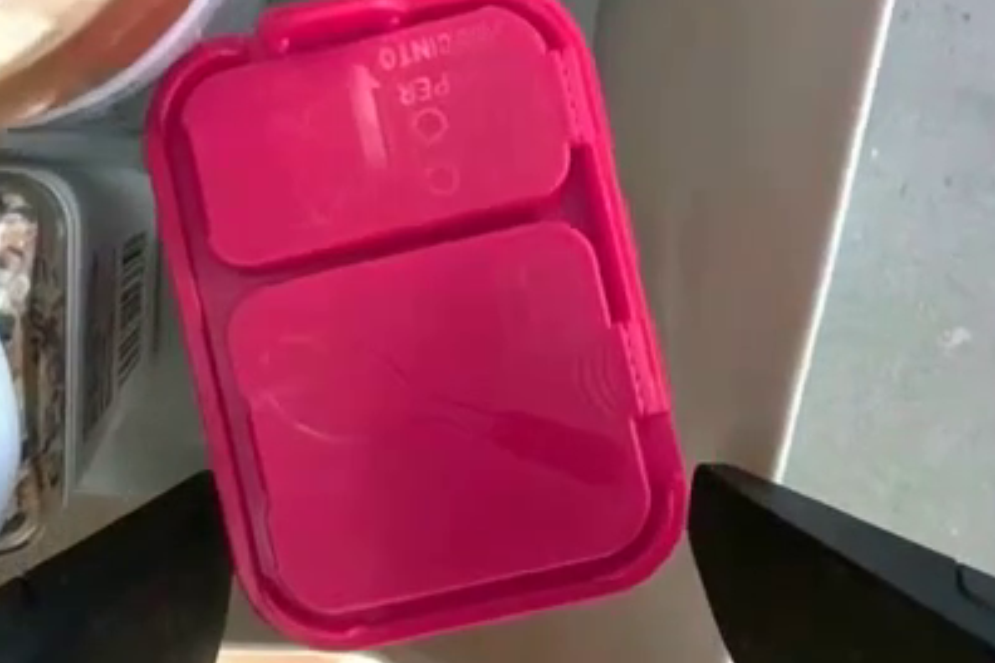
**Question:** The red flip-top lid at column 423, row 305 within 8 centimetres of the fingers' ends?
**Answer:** yes

